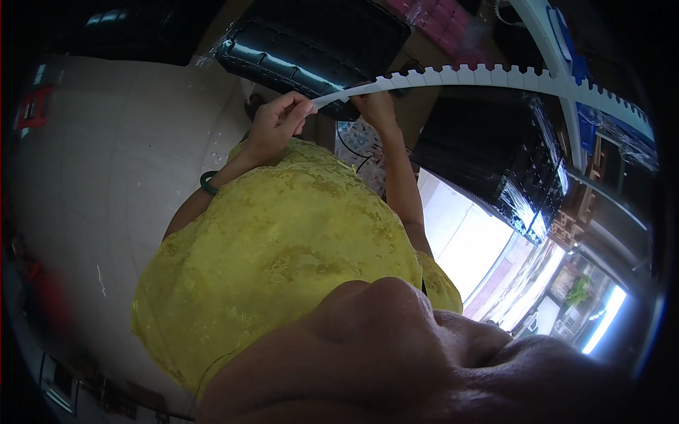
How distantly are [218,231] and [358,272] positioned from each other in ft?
0.491

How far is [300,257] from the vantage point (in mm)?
218

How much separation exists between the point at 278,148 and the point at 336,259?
7.17 inches

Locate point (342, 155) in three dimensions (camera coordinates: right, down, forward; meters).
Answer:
(0.063, -0.391, 1.151)

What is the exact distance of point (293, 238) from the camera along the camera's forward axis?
0.234 metres

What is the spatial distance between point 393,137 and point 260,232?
12.66 inches

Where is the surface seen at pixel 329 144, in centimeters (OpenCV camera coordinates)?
(-0.7, -35.0, 88.3)

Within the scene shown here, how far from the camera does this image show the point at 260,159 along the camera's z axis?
294 millimetres

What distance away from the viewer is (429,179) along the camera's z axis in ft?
5.162

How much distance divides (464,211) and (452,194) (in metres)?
0.274

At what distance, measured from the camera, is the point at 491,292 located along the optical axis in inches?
113.14

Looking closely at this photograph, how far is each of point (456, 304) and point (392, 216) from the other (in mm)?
154

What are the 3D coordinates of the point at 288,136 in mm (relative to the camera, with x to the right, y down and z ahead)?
(-62, -132, 292)

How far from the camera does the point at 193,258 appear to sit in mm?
179

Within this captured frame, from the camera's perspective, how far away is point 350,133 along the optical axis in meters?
1.076

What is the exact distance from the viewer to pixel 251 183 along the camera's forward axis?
0.789 ft

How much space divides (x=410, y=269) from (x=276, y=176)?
20.2 cm

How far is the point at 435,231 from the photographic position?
6.095 ft
